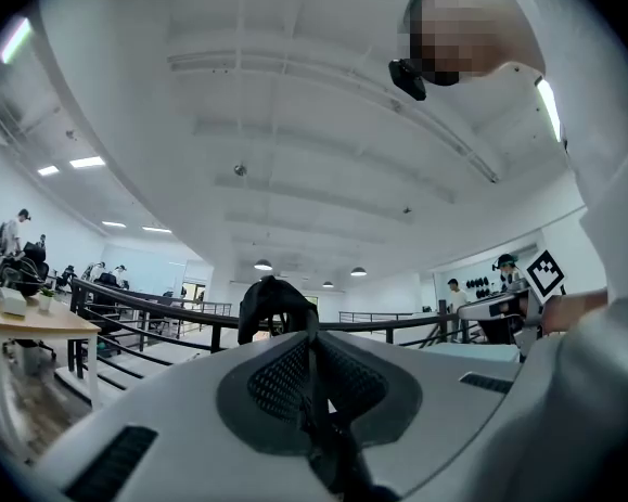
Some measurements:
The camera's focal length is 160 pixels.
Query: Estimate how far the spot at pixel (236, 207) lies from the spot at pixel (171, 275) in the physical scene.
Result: I'd say 11.1 ft.
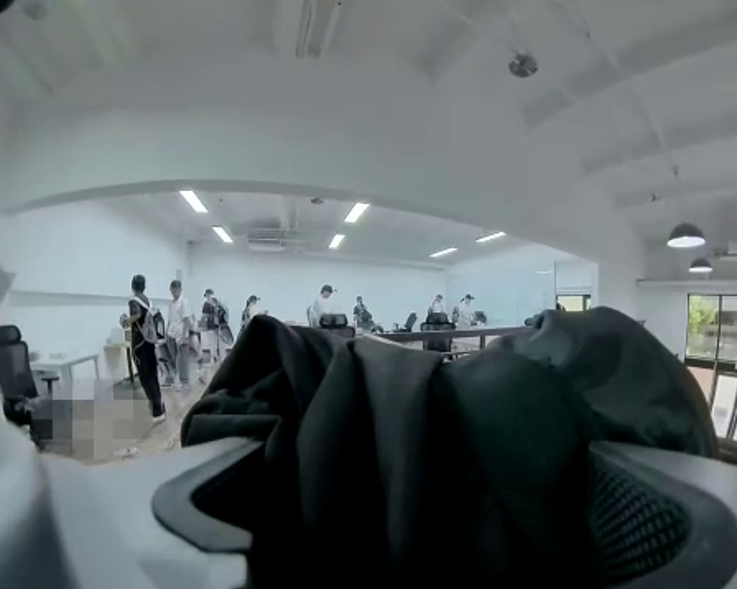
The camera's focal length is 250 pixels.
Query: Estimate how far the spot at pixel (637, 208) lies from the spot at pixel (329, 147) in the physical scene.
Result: I'd say 17.9 ft.
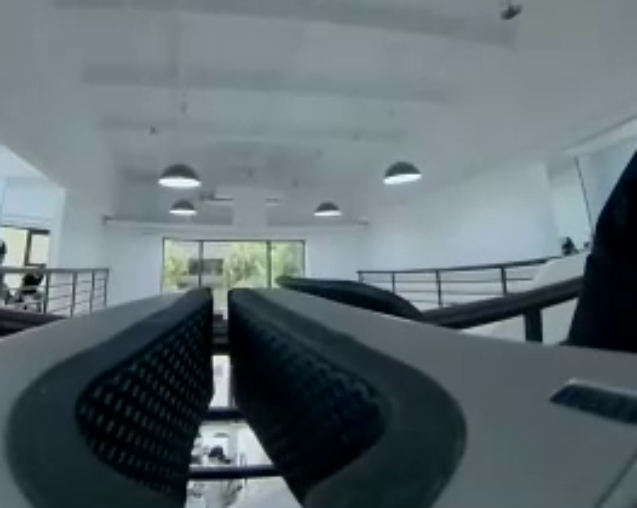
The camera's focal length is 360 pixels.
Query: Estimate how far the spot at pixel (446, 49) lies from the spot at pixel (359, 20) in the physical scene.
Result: I'd say 4.5 ft.
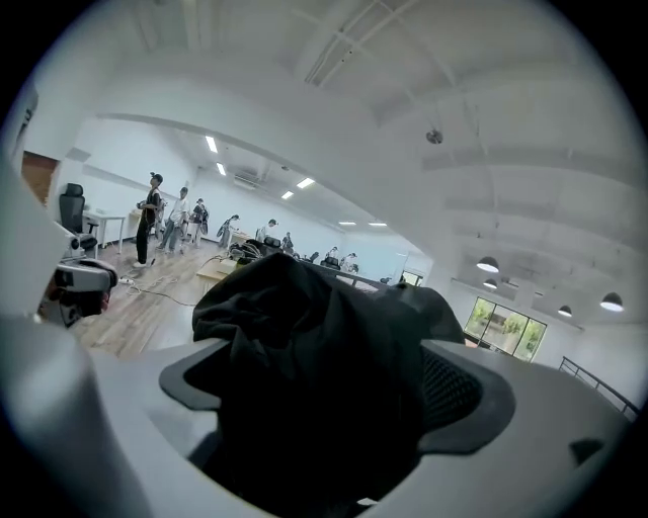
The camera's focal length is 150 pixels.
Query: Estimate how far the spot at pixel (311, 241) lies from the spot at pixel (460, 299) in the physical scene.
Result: I'd say 23.5 ft.
